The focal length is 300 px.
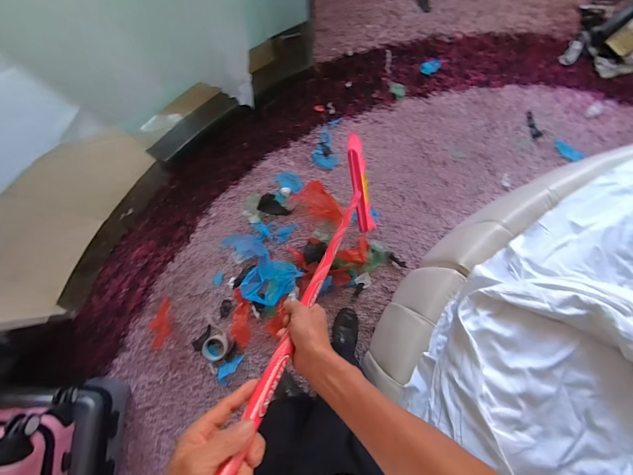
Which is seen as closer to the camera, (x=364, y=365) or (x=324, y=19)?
(x=364, y=365)

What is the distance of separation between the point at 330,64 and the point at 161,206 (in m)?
0.910

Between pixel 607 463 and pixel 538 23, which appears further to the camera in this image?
pixel 538 23

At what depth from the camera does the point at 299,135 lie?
1220mm

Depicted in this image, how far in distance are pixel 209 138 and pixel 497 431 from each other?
1.277 meters

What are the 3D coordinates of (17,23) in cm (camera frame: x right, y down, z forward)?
(-48.5, -34.7, 47.9)

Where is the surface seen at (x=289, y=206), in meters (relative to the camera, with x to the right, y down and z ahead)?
(-0.107, -0.123, 1.180)

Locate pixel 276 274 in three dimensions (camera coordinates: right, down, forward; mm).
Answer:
(-153, 142, 1136)

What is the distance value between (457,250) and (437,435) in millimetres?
668

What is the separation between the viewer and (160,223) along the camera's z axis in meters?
1.187

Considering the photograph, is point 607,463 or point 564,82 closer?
point 607,463

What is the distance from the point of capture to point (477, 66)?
126.5 centimetres

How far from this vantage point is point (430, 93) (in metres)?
1.259

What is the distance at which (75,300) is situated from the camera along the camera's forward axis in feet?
3.798

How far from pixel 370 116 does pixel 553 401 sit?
108.8 centimetres

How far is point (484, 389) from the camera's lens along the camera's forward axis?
62.6 cm

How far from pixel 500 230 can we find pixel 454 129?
22.86 inches

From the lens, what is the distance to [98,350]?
3.720 ft

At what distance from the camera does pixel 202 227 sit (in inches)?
46.44

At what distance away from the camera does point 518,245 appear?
75.5 centimetres

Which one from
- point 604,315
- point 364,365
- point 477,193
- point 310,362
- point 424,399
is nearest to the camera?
point 310,362

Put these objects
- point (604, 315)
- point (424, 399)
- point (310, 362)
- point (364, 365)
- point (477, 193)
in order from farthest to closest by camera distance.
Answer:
1. point (477, 193)
2. point (364, 365)
3. point (424, 399)
4. point (604, 315)
5. point (310, 362)

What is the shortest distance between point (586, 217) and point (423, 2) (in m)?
1.133
